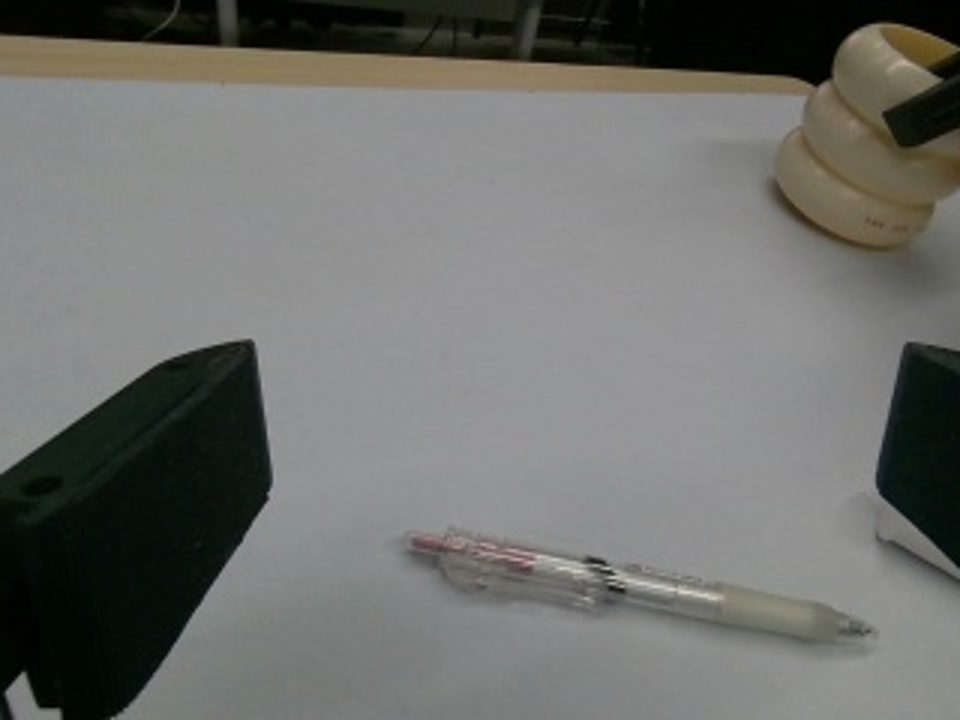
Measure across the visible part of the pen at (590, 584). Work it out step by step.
True size ≈ 15.1 cm
Edges: (412, 550), (871, 639)
Size in pixels = √((871 - 412)² + (639 - 550)²) = 468 px
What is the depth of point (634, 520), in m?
0.221
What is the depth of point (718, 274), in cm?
34.5
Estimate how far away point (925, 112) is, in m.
0.325
